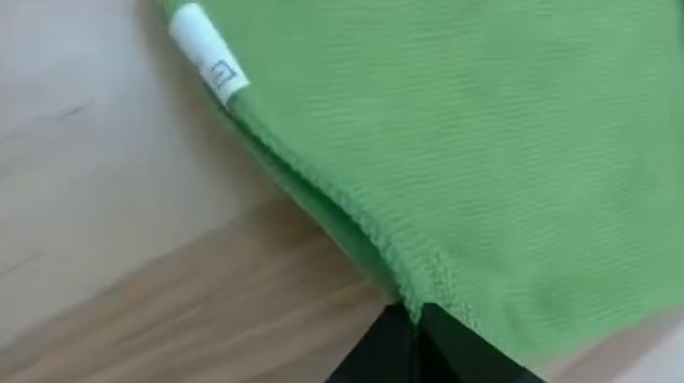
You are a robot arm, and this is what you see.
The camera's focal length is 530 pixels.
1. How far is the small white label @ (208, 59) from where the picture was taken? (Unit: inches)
Looks like 4.8 in.
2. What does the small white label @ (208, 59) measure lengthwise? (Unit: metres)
Somewhere around 0.023 m.
